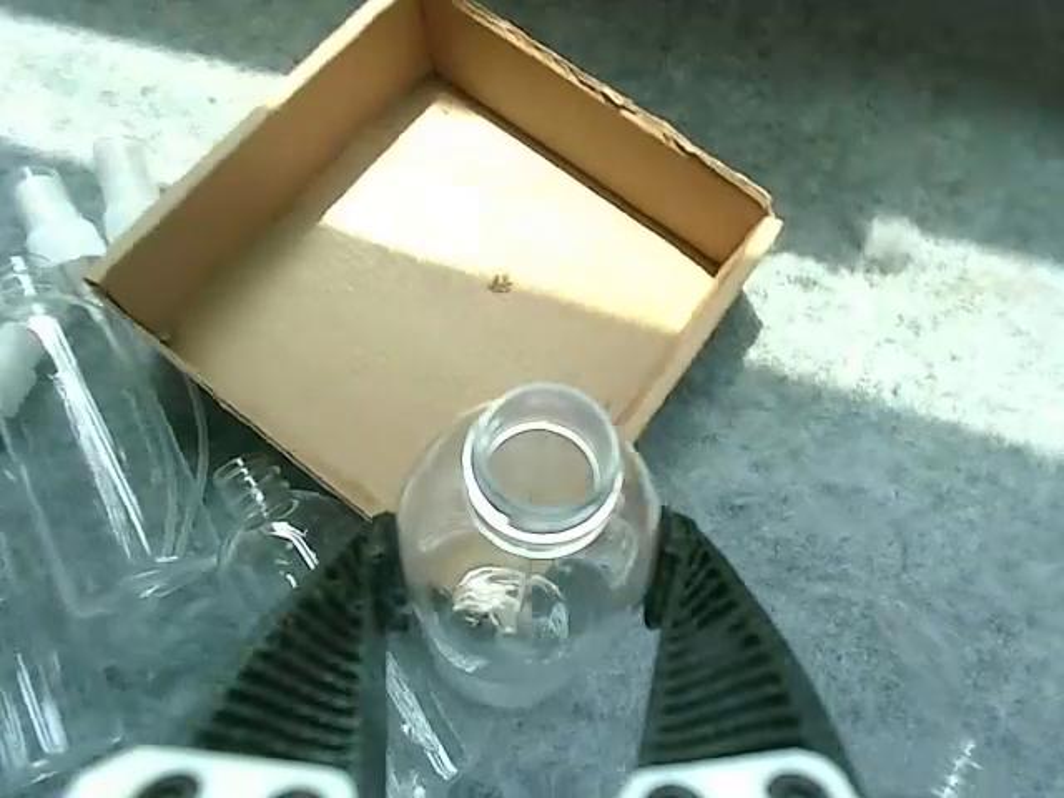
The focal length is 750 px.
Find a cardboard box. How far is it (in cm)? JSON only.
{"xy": [449, 223], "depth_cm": 27.7}
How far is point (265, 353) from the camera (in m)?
0.258
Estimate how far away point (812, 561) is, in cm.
25.1
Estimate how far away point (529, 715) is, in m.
0.231
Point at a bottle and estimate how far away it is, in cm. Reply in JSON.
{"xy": [529, 577], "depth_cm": 11.8}
